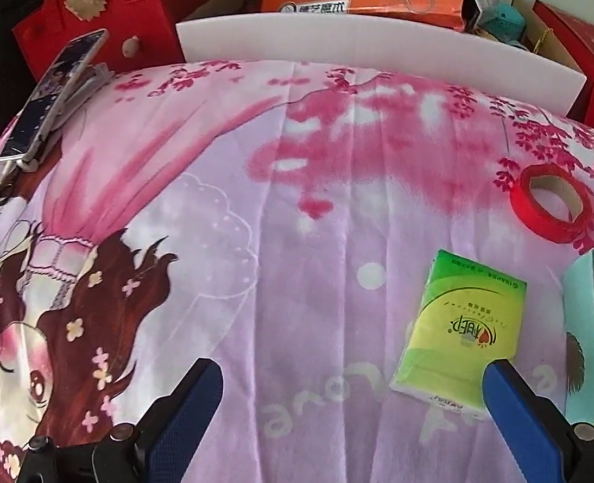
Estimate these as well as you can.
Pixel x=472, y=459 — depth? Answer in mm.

Approx. 103 mm

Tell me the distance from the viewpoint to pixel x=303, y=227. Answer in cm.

Approx. 17.1 cm

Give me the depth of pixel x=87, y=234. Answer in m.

Approx. 0.185 m

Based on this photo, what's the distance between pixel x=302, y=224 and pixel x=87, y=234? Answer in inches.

Approx. 5.5 in

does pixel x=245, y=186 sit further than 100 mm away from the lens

Yes

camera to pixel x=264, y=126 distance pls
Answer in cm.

Approx. 21.5 cm

